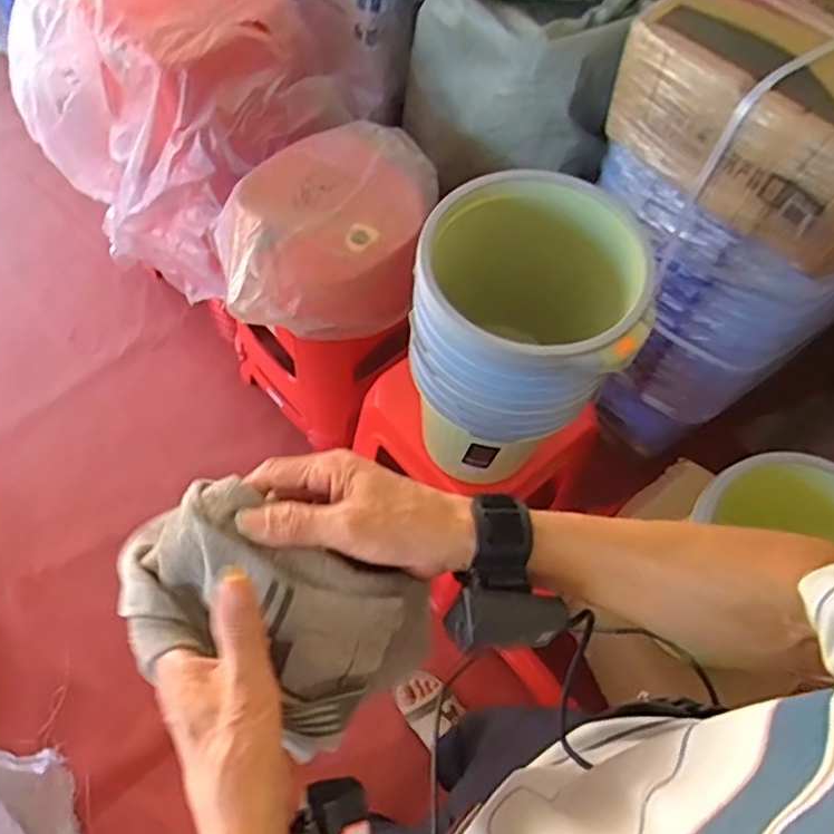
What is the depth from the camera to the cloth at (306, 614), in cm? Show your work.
Opposite edges: (128, 538), (392, 688)
True size across the view ≈ 19.5 cm
Size in pixels = √((392 - 128)² + (688 - 538)²) = 304 px
Focal length ≈ 660 px
Depth = focal length × true size / size in pixels = 660 × 19.5 / 304 = 42.3 cm
